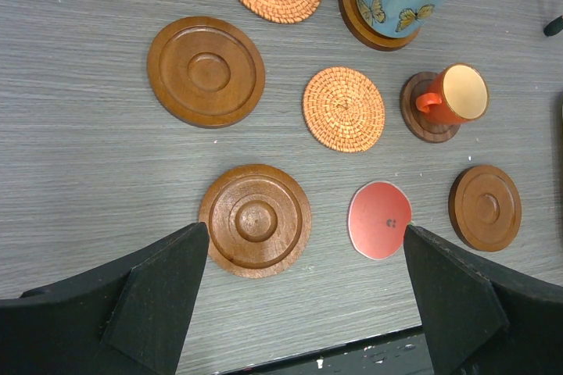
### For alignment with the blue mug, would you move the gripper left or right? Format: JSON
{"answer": "right"}

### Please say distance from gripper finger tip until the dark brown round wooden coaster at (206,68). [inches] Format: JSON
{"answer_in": 9.6}

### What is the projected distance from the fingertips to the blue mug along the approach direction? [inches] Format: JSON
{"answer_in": 11.5}

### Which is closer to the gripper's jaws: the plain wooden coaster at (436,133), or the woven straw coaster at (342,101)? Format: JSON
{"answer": "woven straw coaster"}

